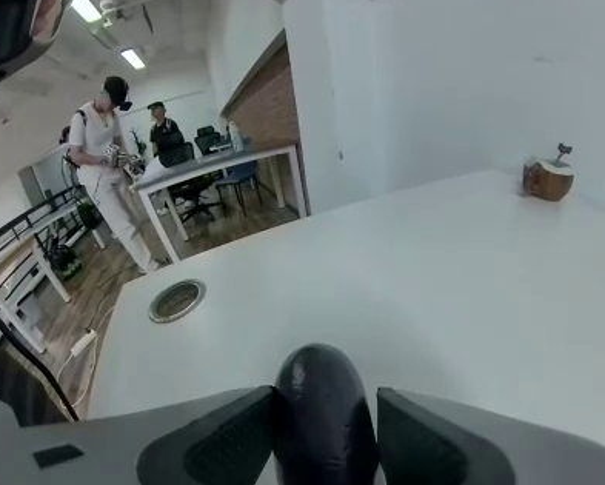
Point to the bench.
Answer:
[490, 285]

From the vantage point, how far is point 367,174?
958 mm

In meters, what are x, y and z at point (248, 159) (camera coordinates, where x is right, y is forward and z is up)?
(-0.416, 1.761, 0.642)

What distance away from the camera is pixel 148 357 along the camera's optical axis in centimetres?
17.4

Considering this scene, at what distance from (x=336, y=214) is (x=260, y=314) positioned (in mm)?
212

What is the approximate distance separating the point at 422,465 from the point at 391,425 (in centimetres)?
2.4

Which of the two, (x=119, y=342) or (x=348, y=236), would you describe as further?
(x=348, y=236)

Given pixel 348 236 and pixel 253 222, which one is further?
pixel 253 222

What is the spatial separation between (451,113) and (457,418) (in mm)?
789

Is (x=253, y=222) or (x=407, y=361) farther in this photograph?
(x=253, y=222)

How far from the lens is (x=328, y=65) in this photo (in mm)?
768

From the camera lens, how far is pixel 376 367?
0.443 ft

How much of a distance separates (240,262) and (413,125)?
0.78 meters

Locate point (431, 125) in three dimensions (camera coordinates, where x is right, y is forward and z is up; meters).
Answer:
(0.410, 0.663, 0.395)

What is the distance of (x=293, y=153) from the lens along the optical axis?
1909 millimetres

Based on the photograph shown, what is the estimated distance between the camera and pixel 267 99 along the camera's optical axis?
2.32 m

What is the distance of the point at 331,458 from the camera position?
0.230ft

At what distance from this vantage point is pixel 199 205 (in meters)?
3.19
